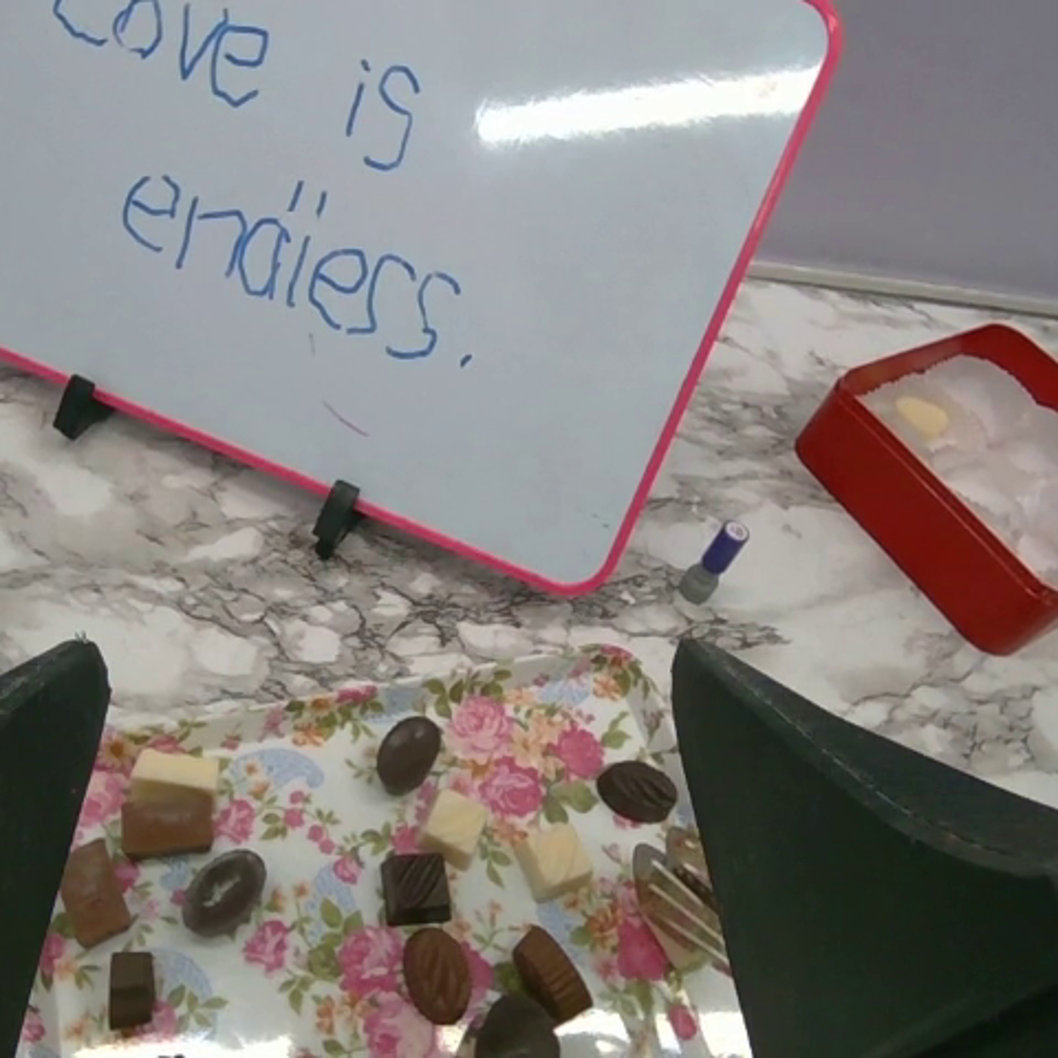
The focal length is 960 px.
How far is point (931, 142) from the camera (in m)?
0.688
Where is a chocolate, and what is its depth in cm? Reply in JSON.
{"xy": [232, 880], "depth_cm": 37.3}
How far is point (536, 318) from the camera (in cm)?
46.3
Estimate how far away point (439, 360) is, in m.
0.473
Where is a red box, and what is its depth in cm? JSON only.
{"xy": [984, 589], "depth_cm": 52.9}
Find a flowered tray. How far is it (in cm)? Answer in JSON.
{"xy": [283, 990], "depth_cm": 36.8}
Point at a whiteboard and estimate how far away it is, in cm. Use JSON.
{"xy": [366, 225], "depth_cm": 47.2}
